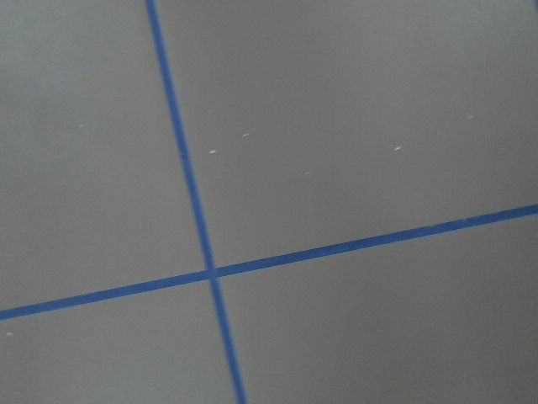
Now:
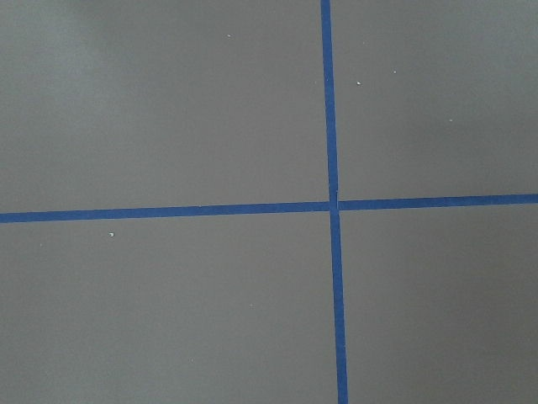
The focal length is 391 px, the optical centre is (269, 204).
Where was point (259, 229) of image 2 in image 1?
[144, 309]
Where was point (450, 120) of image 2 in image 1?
[307, 171]
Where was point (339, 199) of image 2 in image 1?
[216, 267]
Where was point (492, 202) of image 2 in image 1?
[360, 243]
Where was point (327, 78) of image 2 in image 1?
[183, 152]
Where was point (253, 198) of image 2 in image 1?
[133, 280]
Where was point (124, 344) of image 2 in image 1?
out of view
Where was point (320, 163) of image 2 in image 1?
[191, 235]
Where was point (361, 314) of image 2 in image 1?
[254, 373]
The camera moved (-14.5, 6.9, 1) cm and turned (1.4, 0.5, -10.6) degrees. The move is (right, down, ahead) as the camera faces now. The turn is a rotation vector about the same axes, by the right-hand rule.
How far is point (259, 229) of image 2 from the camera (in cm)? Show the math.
In image 1: (144, 309)
Lens distortion: small
Without the rotation = (144, 309) rotated by (-1.4, -0.5, 10.6) degrees = (121, 294)
Disparity in x = 121 - 259 = -138 px
Pixels from centre = 121 - 269 = -148 px
Depth = (focal length · move right - pixels from centre · move ahead) / disparity = (391 · (-14.5) - (-148) · 1) / (-138) = (-5669.5 - (-148)) / (-138) = -5521.5 / (-138) = 40.0 cm
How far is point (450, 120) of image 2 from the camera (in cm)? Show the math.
In image 1: (307, 171)
Lens distortion: small
Without the rotation = (307, 171) rotated by (-1.4, -0.5, 10.6) degrees = (308, 188)
Disparity in x = 308 - 450 = -142 px
Pixels from centre = 308 - 269 = 39 px
Depth = (focal length · move right - pixels from centre · move ahead) / disparity = (391 · (-14.5) - 39 · 1) / (-142) = (-5669.5 - 39) / (-142) = -5708.5 / (-142) = 40.2 cm
